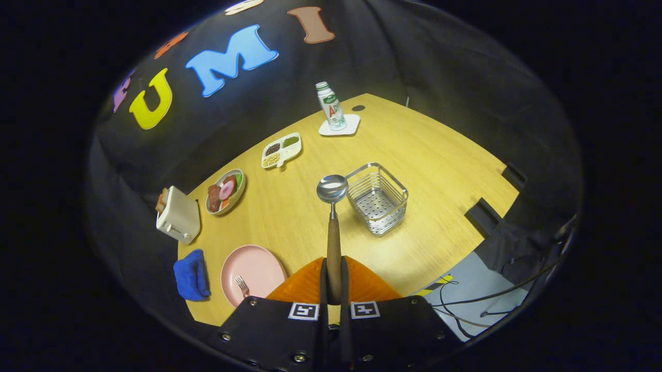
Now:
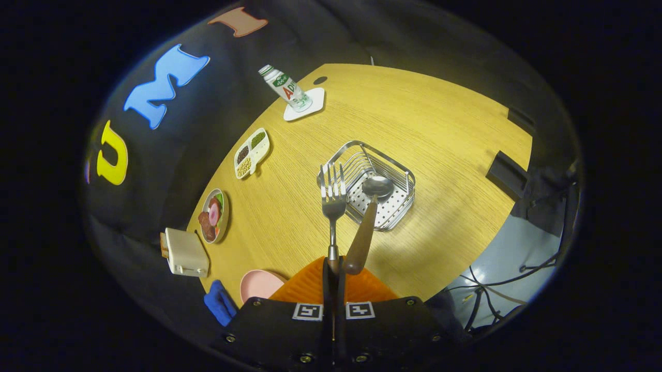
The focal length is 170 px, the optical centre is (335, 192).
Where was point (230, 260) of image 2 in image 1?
[225, 234]
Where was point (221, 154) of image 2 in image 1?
[251, 142]
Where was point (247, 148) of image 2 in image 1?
[279, 145]
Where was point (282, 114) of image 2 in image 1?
[318, 127]
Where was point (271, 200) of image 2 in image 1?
[288, 193]
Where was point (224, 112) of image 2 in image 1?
[270, 107]
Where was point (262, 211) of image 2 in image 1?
[276, 200]
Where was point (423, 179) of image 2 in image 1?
[414, 206]
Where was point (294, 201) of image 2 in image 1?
[308, 199]
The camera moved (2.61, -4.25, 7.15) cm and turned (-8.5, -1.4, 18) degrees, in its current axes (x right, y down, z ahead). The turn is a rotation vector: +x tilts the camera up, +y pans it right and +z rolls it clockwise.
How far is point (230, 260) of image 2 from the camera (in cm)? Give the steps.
In image 1: (225, 234)
Lens distortion: too large to triangulate
Depth by eye ≈ 36.7 cm
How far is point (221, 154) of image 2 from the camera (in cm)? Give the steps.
In image 1: (251, 142)
Lens distortion: too large to triangulate
Depth by eye ≈ 54.3 cm
